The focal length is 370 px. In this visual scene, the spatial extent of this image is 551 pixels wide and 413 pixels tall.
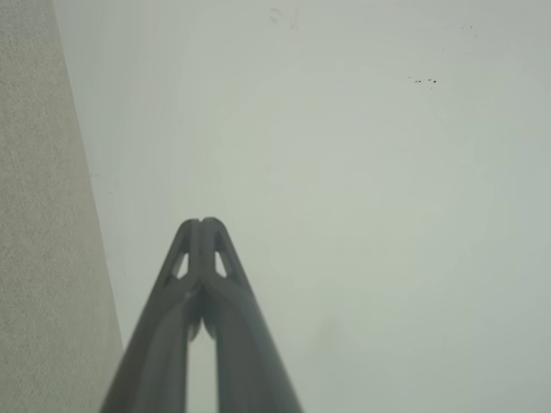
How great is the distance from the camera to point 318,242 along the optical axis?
682 millimetres

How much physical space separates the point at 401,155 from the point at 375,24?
199 millimetres

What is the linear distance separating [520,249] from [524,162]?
0.163m

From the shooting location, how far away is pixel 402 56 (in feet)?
1.777

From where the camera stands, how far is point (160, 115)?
53.3cm

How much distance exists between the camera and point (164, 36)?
1.590 ft

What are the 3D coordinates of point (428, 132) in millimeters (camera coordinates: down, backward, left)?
(-113, -594, -229)

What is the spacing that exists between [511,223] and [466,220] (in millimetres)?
75

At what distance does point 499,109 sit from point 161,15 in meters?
0.509

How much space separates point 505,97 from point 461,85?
7.0cm

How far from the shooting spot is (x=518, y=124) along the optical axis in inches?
23.60

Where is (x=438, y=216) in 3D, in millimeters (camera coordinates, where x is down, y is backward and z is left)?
(17, -667, -272)

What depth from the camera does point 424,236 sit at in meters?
0.677

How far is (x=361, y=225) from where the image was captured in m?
0.662

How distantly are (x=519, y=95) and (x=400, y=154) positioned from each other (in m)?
0.182

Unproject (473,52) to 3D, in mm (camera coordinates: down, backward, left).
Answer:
(-217, -551, -276)

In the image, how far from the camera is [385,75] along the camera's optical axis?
55.0 cm

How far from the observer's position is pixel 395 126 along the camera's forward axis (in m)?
0.586
